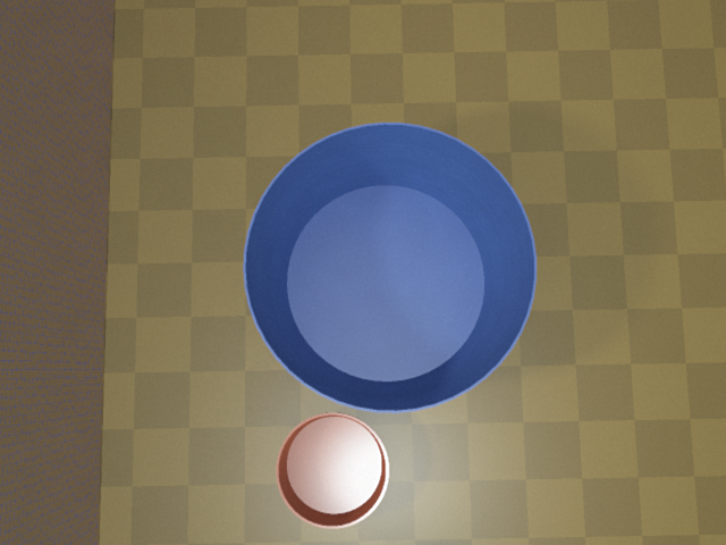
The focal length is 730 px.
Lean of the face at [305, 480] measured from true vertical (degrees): 90°
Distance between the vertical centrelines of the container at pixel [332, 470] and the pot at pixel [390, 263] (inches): 5.8 inches
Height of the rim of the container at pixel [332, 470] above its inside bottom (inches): 1.2 inches
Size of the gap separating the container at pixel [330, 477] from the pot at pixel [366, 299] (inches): 0.7 inches
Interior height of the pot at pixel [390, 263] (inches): 3.8 inches
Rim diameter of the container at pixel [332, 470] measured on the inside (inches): 3.1 inches
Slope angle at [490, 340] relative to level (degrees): 78°
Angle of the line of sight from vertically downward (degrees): 8°
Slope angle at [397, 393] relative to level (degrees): 77°
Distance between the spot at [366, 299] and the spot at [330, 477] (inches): 5.6 inches
